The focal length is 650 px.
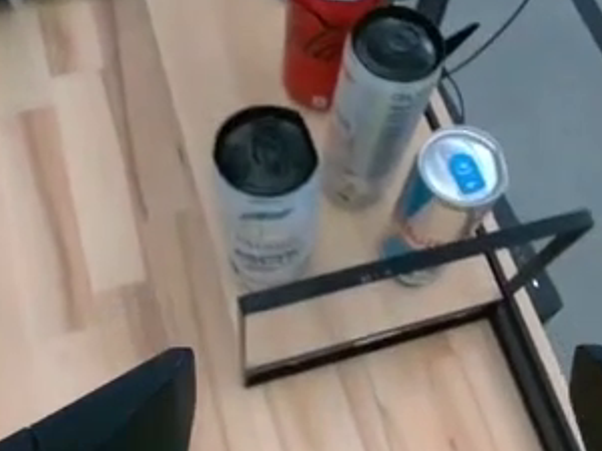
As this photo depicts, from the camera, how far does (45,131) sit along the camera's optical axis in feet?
1.83

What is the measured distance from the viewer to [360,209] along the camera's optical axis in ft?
1.61

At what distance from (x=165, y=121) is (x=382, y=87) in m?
0.26

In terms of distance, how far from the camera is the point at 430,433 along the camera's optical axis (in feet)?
1.55

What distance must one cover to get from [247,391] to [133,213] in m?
0.17

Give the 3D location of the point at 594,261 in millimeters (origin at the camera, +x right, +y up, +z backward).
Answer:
(692, -85, -1494)

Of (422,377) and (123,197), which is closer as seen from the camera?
(422,377)

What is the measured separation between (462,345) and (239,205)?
0.839 ft

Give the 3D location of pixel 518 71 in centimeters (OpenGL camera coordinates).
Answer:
(58.0, 40.9, -172.2)

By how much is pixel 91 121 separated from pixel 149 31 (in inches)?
4.24

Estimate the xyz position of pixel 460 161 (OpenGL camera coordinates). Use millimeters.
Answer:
(90, 36, -366)

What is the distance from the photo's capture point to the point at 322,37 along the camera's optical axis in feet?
1.47

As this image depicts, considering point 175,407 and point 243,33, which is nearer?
point 175,407

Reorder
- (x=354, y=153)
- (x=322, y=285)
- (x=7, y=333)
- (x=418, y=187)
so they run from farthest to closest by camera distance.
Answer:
(x=7, y=333), (x=354, y=153), (x=418, y=187), (x=322, y=285)

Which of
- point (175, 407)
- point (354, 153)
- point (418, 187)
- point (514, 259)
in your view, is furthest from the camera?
point (514, 259)

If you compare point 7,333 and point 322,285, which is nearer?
point 322,285

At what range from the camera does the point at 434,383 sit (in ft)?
1.61

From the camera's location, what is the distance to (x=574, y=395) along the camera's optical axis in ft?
0.34

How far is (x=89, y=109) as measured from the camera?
22.39 inches

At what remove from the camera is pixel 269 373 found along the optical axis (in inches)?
18.99

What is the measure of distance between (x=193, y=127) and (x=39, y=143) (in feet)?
0.45

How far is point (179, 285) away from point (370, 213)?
0.517 feet

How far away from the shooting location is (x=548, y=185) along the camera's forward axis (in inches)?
61.96
